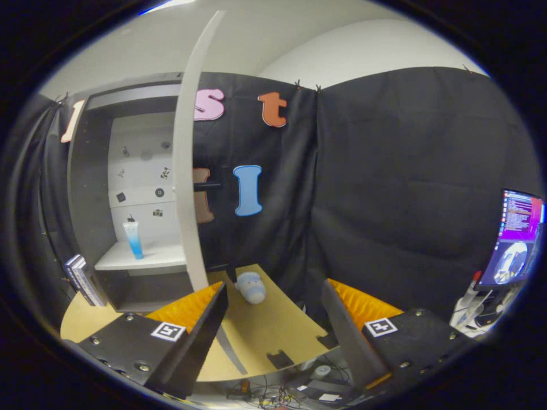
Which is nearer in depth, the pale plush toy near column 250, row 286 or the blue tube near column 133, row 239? the blue tube
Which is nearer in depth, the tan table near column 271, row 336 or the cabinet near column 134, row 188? the tan table
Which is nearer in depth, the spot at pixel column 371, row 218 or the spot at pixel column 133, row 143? the spot at pixel column 133, row 143
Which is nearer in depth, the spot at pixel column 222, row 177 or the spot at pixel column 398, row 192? the spot at pixel column 398, row 192
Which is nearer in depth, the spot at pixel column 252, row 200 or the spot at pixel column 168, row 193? the spot at pixel column 168, row 193
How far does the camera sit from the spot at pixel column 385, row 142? roughly 77.1 cm
